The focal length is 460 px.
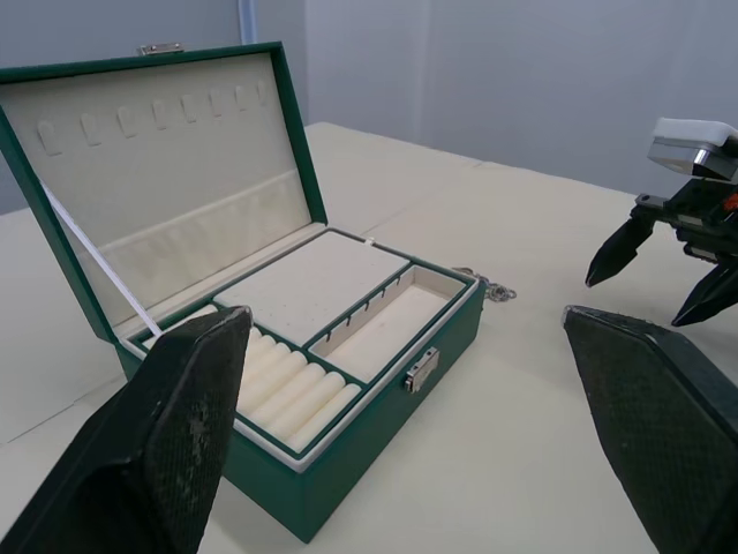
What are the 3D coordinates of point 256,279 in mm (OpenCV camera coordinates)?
(-91, 2, 365)

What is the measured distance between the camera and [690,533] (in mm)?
64

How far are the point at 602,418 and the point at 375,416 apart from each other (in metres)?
0.193

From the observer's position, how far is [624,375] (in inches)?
3.11

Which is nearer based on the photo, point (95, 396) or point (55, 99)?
point (55, 99)

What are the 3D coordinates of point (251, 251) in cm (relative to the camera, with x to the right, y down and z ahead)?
(-10.4, -2.3, 40.2)

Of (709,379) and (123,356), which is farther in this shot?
(123,356)

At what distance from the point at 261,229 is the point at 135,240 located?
113mm

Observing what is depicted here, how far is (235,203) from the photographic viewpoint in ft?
1.241

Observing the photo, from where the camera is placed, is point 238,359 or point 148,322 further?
point 148,322

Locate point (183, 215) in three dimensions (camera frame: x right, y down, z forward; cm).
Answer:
(-14.0, -4.7, 34.2)

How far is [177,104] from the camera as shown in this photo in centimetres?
32.5

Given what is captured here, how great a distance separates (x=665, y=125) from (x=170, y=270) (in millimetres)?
359

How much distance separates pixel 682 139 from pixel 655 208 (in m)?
0.077

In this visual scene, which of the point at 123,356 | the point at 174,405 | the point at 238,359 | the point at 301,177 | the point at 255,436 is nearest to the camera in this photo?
the point at 174,405

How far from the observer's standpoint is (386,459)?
30.3 cm

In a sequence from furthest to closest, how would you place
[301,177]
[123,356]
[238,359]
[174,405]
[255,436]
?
1. [301,177]
2. [123,356]
3. [255,436]
4. [238,359]
5. [174,405]

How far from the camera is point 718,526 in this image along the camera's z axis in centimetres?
6.2

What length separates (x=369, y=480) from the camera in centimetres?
28.8

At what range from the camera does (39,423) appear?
0.308 metres

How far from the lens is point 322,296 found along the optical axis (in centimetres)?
35.0

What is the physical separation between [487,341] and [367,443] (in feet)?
0.569

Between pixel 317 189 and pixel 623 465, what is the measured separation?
38.5 centimetres
